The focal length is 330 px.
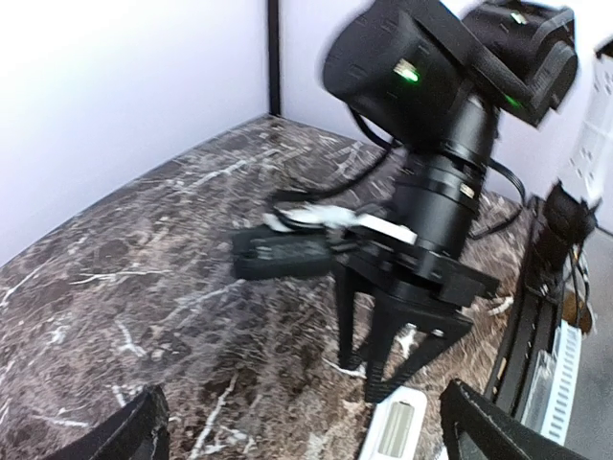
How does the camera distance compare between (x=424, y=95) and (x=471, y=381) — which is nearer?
(x=424, y=95)

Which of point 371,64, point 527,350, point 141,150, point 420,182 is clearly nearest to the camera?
point 371,64

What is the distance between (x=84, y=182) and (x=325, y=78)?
59.1 cm

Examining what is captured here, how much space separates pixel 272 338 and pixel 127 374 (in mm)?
177

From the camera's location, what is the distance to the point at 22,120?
40.4 cm

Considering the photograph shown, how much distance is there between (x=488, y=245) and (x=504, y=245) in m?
0.033

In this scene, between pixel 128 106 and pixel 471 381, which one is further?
pixel 128 106

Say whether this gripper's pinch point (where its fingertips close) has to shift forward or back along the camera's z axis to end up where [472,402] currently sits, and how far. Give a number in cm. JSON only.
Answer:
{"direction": "back", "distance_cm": 1.9}

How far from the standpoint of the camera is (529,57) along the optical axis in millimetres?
139

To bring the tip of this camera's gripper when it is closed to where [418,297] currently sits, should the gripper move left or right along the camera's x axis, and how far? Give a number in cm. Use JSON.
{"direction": "right", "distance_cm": 6.0}

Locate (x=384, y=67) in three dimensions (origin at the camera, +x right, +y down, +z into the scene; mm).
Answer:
(38, -72, 130)

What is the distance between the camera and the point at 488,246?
1.552 feet

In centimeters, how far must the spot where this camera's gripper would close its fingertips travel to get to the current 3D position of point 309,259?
8.7

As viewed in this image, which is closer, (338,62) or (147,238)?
(338,62)

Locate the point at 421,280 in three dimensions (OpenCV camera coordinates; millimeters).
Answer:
(66, 26, 167)

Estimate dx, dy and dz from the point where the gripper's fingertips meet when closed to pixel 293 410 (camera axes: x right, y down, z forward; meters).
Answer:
(-0.007, 0.127, 0.206)

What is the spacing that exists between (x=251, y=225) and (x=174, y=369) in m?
0.256

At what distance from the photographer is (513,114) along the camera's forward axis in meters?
0.162

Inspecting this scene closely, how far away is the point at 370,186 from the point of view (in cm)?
59.6

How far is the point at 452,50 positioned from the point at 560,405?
0.399 metres

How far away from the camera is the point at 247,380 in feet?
1.061

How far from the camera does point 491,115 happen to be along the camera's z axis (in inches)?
6.70

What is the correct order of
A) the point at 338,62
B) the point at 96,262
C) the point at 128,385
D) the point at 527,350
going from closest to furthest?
1. the point at 338,62
2. the point at 128,385
3. the point at 527,350
4. the point at 96,262

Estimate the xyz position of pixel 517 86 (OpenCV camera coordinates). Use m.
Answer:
(0.124, -0.082, 0.144)

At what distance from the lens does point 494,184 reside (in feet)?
2.052

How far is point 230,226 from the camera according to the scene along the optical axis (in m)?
0.512

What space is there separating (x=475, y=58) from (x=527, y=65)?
0.037 m
